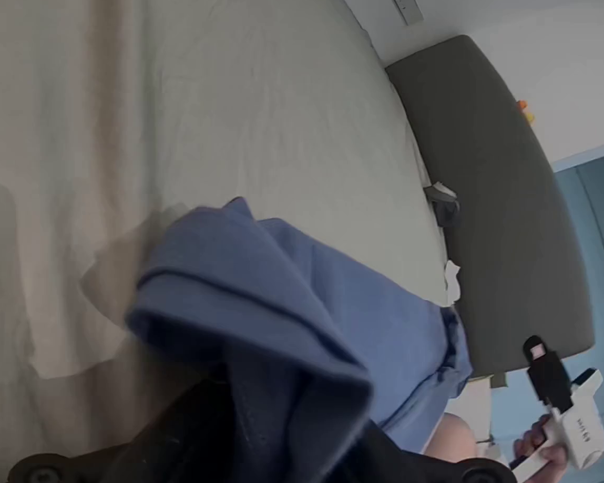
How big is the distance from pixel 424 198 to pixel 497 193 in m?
0.35

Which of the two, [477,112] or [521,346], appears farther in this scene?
[477,112]

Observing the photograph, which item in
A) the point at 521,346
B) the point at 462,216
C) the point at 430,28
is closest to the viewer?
the point at 521,346

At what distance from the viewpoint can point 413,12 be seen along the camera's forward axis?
43.32 inches

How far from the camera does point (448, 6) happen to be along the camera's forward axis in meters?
1.04

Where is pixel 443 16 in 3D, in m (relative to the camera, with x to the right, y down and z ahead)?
(0.736, -1.083, 1.096)

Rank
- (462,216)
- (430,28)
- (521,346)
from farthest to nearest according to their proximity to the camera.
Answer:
(430,28)
(462,216)
(521,346)

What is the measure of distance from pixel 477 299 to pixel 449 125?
0.71 meters

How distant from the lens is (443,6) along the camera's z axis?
1047 mm

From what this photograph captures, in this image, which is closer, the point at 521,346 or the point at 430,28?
the point at 521,346

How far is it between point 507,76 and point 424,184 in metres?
0.79

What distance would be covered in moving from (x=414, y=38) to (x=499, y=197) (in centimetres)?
92.7

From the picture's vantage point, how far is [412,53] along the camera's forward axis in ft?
4.29

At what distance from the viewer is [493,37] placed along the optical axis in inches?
43.53

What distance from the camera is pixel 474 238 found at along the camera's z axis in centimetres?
95.1

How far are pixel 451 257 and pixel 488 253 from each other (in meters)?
0.13

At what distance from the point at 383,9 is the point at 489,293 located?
4.211 ft

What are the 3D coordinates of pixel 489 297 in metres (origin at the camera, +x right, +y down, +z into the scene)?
(0.625, 0.189, 0.869)

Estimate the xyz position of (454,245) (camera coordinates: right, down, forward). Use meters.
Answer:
(0.546, 0.019, 0.987)

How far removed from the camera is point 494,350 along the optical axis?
81.0 centimetres

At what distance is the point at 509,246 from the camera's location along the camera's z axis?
0.87m

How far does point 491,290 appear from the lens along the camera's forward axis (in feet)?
2.86
